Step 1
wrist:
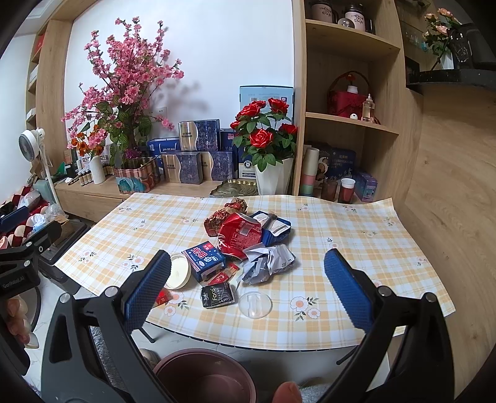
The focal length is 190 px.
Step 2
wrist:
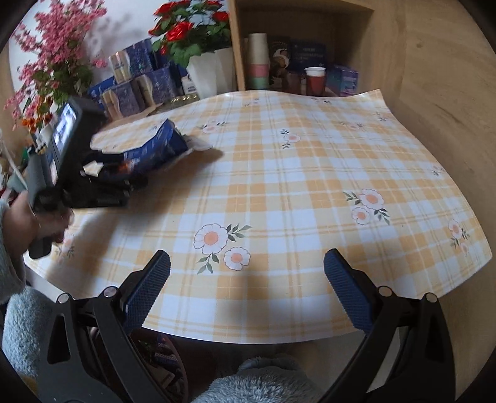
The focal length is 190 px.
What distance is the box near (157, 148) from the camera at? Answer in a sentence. It's roughly 25.3 cm from the lens.
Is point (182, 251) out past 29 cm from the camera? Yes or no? No.
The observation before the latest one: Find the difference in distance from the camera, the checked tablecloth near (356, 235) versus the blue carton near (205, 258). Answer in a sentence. It's 12.4 cm deeper.
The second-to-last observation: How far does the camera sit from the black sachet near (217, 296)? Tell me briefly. 34.6 cm from the camera.
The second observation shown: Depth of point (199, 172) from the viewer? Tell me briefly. About 28.8 cm.
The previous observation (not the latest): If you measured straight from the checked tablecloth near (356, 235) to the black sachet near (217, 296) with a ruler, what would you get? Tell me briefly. About 47.2 cm.
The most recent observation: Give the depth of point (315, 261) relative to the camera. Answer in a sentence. It's 17.7 cm away.
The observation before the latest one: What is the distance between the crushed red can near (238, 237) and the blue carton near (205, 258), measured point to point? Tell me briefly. Roughly 9.5 cm in a straight line.
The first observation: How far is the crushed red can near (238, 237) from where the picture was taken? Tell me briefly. 43.1 cm or so.
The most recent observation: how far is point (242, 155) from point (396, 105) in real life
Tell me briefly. Around 58.2 cm, point to point.
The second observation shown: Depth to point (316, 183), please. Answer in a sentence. The camera is 25.0 cm from point (316, 183).
